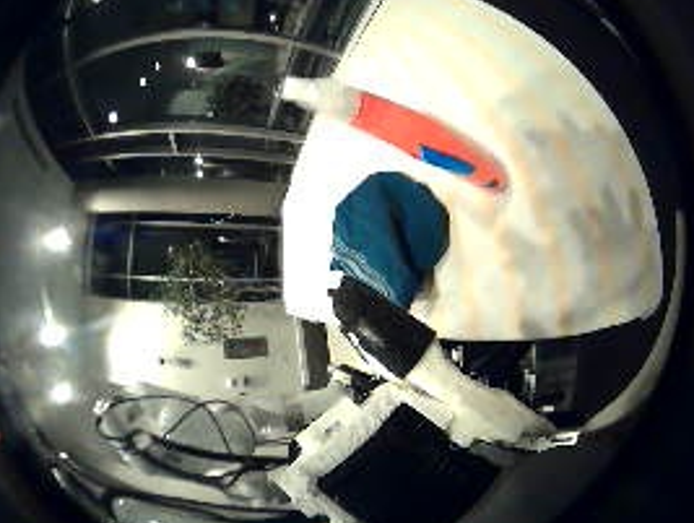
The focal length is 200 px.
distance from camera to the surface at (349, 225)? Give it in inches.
14.9
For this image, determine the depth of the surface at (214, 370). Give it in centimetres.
262.0
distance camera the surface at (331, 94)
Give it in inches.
4.4
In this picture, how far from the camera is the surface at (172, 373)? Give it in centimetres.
220.8
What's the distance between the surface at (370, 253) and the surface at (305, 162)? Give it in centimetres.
89.4
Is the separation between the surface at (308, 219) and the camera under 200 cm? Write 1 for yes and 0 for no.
1
